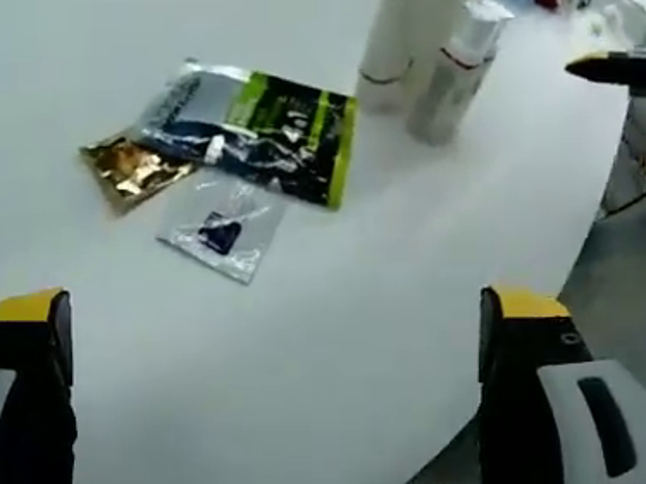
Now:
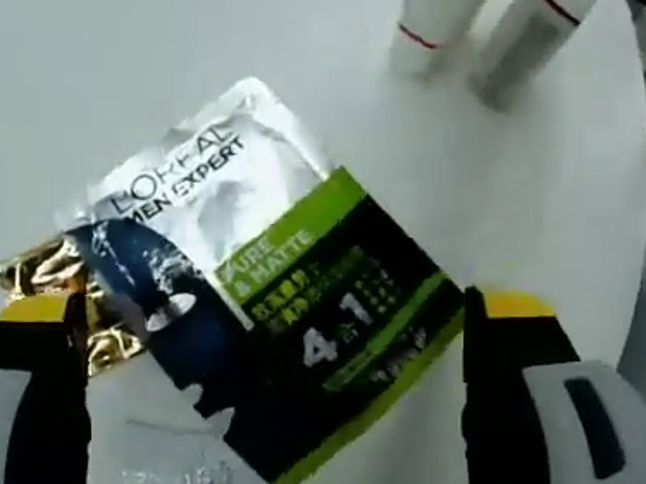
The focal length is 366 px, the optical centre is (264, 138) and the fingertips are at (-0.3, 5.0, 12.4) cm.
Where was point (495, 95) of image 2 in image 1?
[423, 130]
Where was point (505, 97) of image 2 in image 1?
[434, 135]
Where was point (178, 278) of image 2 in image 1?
[203, 129]
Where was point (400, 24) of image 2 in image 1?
[360, 70]
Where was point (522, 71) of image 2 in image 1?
[436, 108]
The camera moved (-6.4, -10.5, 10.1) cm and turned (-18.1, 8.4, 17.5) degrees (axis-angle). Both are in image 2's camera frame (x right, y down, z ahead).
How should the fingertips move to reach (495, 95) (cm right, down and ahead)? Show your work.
In image 1: (423, 130)
Lens distortion: too large to triangulate
Depth by eye ≈ 18.1 cm
Right of the camera ≈ 13.4 cm
Down from the camera ≈ -2.5 cm
From the fingertips = (right, down, depth) - fingertips = (13.4, -2.5, 18.1) - (-0.3, 5.0, 12.4) = (13.7, -7.5, 5.7) cm
Between the fingers? no
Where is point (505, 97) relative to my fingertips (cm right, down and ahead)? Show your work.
In image 1: (434, 135)
Lens distortion: too large to triangulate
Depth by eye ≈ 17.8 cm
Right of the camera ≈ 14.0 cm
Down from the camera ≈ -2.4 cm
From the fingertips = (right, down, depth) - fingertips = (14.0, -2.4, 17.8) - (-0.3, 5.0, 12.4) = (14.3, -7.4, 5.4) cm
Between the fingers? no
